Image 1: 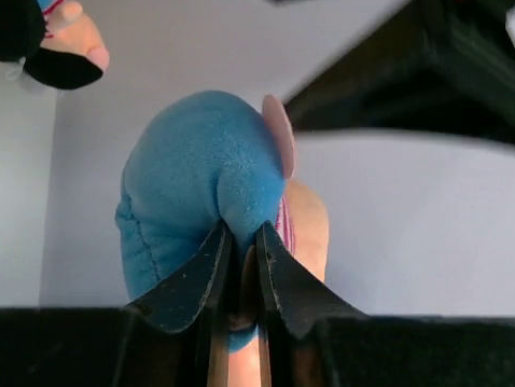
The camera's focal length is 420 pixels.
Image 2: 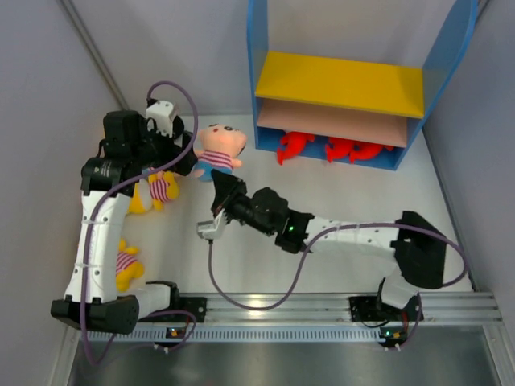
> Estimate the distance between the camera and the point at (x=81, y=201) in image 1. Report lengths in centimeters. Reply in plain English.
The camera's distance to the point at (x=81, y=201) in image 1 comes out to 64.7 cm.
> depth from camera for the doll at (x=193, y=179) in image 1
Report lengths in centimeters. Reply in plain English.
In camera coordinates, the doll at (x=193, y=179) in image 1 has a depth of 14.3 cm.
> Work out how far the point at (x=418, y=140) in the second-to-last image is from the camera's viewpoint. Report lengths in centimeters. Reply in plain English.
The point at (x=418, y=140) in the second-to-last image has a depth from the camera of 66.0 cm.
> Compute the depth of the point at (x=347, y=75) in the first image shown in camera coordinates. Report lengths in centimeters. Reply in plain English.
The picture puts the point at (x=347, y=75) in the first image shown at a depth of 14.6 cm.
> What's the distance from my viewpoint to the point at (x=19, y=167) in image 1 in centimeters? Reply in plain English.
The point at (x=19, y=167) in image 1 appears at a camera distance of 54.7 cm.
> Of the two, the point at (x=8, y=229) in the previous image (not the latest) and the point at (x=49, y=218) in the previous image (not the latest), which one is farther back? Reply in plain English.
Of the point at (x=8, y=229) in the previous image (not the latest) and the point at (x=49, y=218) in the previous image (not the latest), the one with the larger depth is the point at (x=49, y=218) in the previous image (not the latest).
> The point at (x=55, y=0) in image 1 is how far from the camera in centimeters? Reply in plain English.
The point at (x=55, y=0) in image 1 sits 45.9 cm from the camera.
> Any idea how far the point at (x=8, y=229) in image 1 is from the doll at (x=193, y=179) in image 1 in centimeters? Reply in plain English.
A string stretched from the point at (x=8, y=229) in image 1 to the doll at (x=193, y=179) in image 1 would measure 48.5 cm.
